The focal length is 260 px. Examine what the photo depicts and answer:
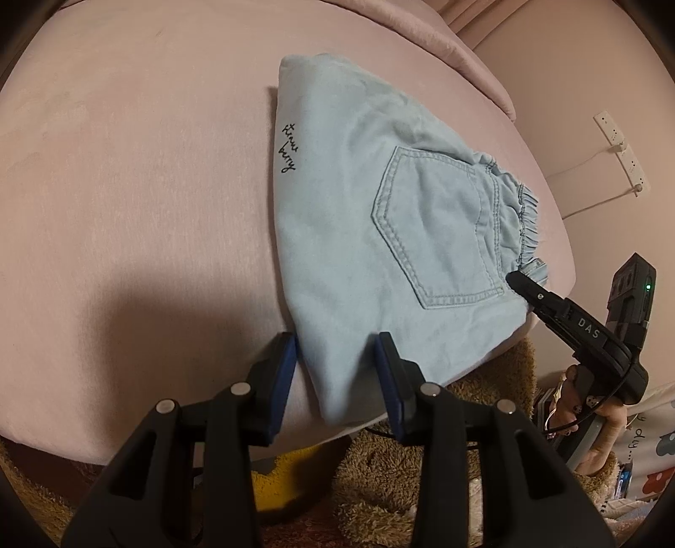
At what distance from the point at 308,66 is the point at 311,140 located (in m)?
0.058

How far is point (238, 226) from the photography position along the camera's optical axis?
4.48 inches

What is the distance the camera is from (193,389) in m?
0.084

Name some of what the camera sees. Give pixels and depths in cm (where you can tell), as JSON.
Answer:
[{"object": "pink bed", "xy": [127, 190], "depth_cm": 8.9}, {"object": "cable", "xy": [596, 154]}, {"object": "brown fuzzy rug", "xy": [421, 464]}]

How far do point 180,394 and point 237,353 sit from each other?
0.031 metres

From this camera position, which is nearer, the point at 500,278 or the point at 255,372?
the point at 255,372

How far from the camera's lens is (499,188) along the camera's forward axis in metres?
0.197

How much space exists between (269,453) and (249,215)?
11.8 centimetres

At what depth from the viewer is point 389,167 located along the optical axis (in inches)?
5.74

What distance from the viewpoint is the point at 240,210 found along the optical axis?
0.117 meters

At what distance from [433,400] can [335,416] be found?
5.9cm

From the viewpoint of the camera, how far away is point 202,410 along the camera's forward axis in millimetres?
66

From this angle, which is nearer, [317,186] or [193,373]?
[193,373]

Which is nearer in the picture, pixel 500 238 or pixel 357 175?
pixel 357 175

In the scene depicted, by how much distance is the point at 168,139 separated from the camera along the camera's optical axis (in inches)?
4.15

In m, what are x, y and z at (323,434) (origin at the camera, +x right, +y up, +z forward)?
(-0.008, -0.081, 0.116)

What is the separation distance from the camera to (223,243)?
4.25 inches

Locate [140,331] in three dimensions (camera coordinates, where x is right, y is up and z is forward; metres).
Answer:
(-0.079, -0.022, 0.080)
